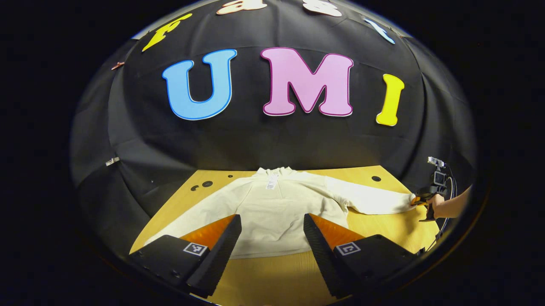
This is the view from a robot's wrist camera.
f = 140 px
camera depth of point (177, 223) ... 33cm
camera depth of point (328, 214) ... 35cm
camera depth of point (293, 77) ... 38cm
camera depth of point (211, 202) ... 45cm
camera depth of point (257, 131) ... 52cm
camera depth of point (233, 81) ... 40cm
